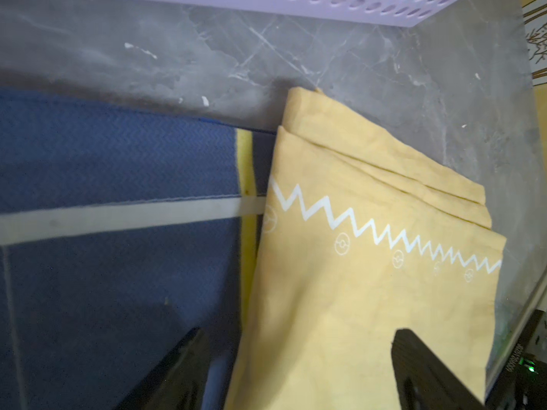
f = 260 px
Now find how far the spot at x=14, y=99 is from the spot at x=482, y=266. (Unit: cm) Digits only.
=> 29.6
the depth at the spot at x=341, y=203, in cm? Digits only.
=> 12.9
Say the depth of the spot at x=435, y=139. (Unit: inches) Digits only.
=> 8.7
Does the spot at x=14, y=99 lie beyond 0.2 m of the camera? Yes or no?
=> no
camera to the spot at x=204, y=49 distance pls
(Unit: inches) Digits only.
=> 5.0
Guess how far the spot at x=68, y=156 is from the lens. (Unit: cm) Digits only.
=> 8.6
